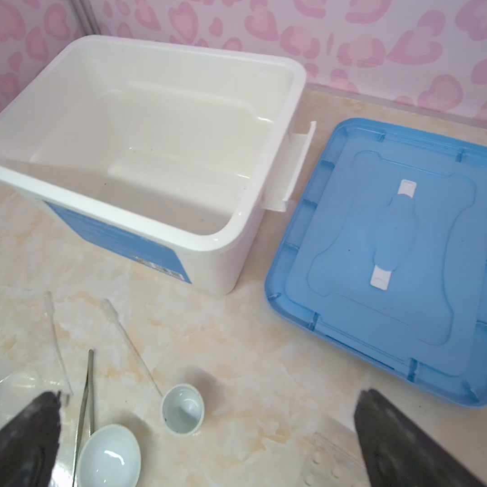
- how far sideways is the lid from the tool tip
- Just about 8.9 inches right.
- relative position of the smaller dish at (110, 460) wrt fingertips in gripper coords
- Approximately 3.8 inches left, 9.9 inches down and 4.8 inches forward.
- In the direction the gripper is pointing, how far off is the lid?
- The lid: 9.6 inches.
